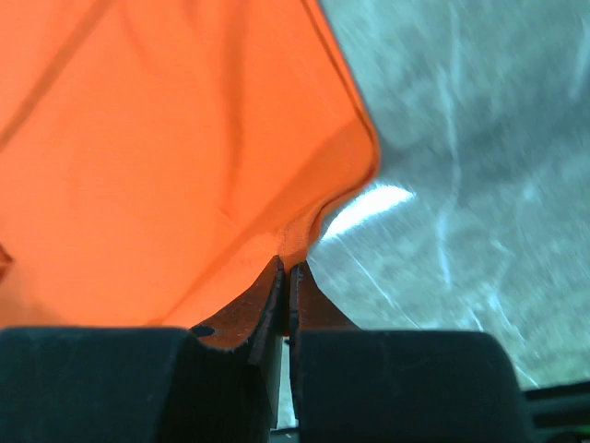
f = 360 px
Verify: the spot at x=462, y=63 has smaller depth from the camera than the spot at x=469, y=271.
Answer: Yes
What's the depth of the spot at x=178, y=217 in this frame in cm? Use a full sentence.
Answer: The spot at x=178, y=217 lies at roughly 24.2 cm from the camera.
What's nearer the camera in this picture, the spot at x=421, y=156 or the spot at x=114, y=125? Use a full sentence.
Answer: Of the spot at x=421, y=156 and the spot at x=114, y=125, the shallower in depth is the spot at x=421, y=156.
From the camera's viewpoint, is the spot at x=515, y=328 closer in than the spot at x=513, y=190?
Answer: No
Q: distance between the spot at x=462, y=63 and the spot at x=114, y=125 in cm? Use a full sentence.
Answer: As the crow flies, the spot at x=462, y=63 to the spot at x=114, y=125 is 20.0 cm.
